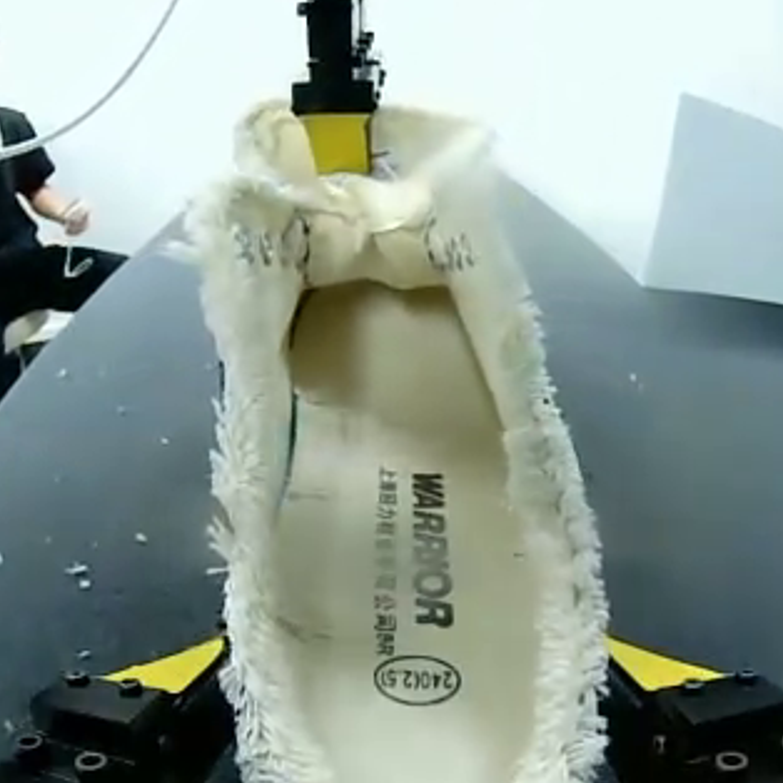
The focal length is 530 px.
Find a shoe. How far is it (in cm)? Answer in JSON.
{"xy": [405, 532], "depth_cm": 12.6}
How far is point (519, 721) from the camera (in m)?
0.091
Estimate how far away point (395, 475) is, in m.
0.138
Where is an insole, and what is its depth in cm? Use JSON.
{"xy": [405, 589], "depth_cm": 11.6}
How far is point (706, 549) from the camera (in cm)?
15.8
